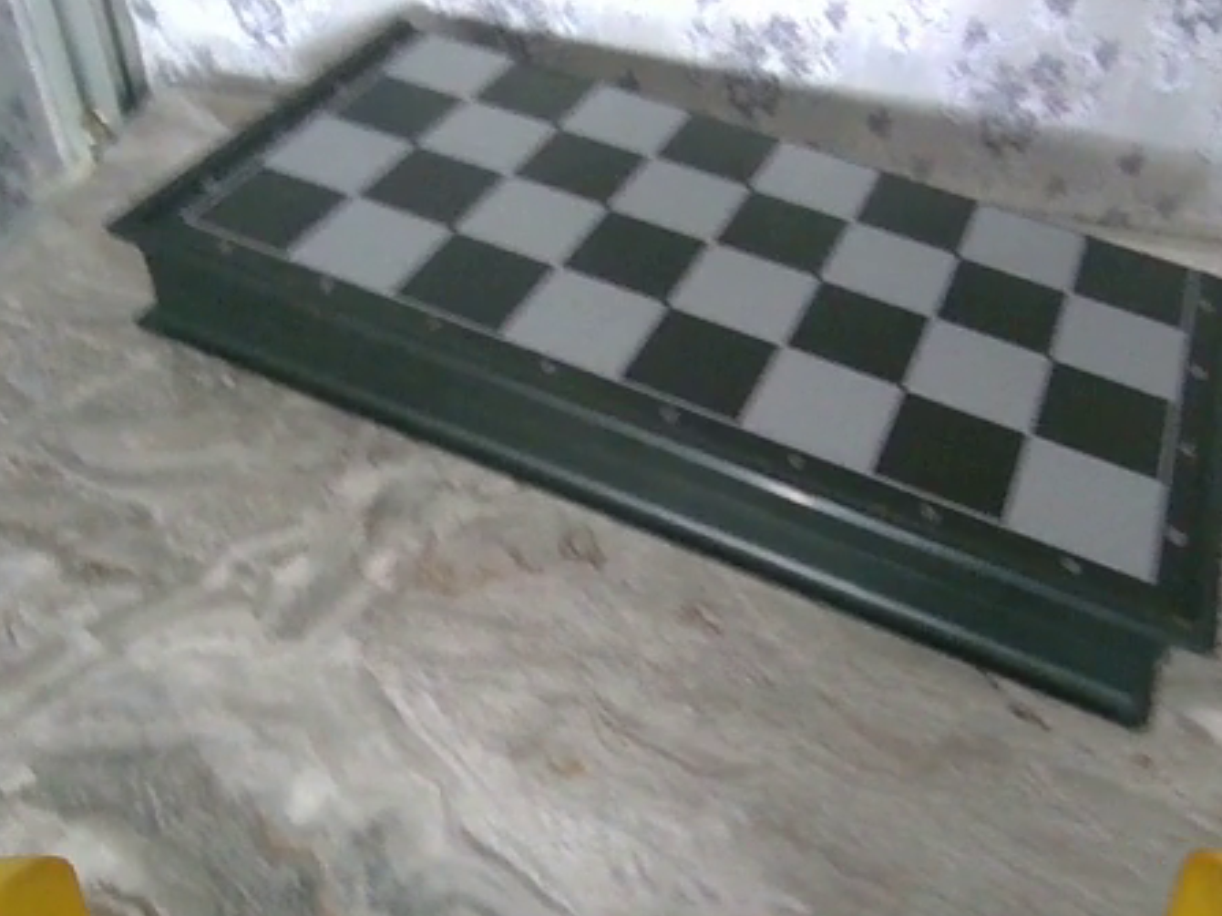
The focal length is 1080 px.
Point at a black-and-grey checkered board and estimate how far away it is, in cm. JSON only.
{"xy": [980, 356], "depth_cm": 34.2}
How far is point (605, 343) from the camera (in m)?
0.333
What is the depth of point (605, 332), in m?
0.337
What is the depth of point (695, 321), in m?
0.343
